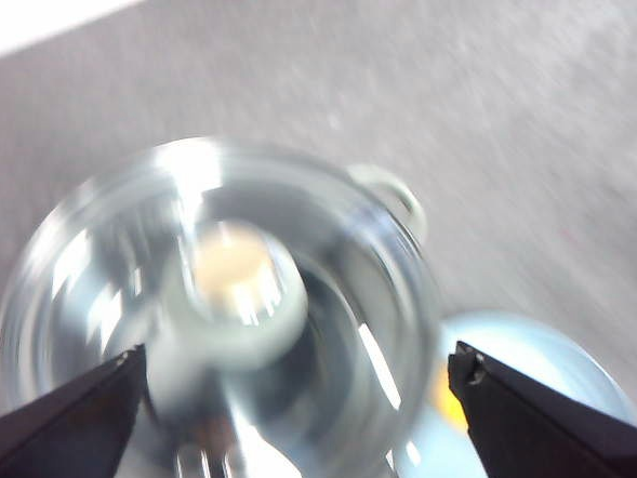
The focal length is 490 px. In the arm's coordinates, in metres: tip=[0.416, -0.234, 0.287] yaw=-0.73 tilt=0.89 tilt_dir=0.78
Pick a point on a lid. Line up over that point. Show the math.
Lid: at (274, 291)
Where the gripper would land: (280, 454)
Offset right in the picture ~ -0.006 m
Offset up in the picture ~ 0.064 m
Picture right, in the arm's axes = (cos(yaw), sin(yaw)) = (cos(-0.73), sin(-0.73)) = (0.745, -0.667)
Picture up, in the arm's axes = (-sin(yaw), cos(yaw)) = (0.667, 0.745)
Move = offset right * picture right + offset up * picture up = -0.006 * (0.745, -0.667) + 0.064 * (0.667, 0.745) = (0.038, 0.052) m
Goal = tip + move = (0.416, -0.234) + (0.038, 0.052) = (0.454, -0.182) m
Length of the move = sqrt(0.038**2 + 0.052**2) = 0.064 m
Lined up before moving (within 0.02 m)? 0.064 >= 0.02, so no
